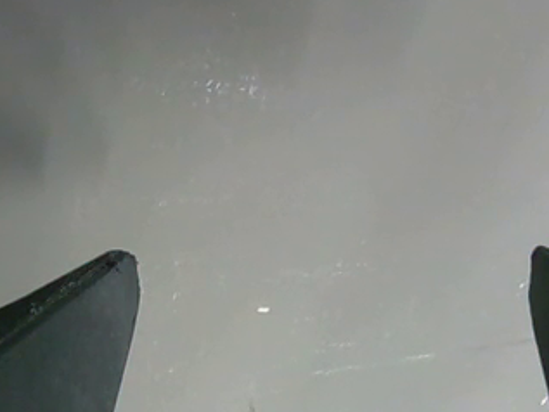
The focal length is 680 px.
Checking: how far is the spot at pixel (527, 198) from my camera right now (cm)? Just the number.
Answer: 25.7
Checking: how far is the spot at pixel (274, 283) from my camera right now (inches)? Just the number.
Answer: 9.0
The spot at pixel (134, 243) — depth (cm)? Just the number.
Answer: 19.4
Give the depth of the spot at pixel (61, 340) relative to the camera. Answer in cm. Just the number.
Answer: 11.3
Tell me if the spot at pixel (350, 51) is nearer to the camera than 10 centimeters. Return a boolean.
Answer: false
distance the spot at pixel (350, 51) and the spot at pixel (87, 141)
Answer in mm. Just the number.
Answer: 71
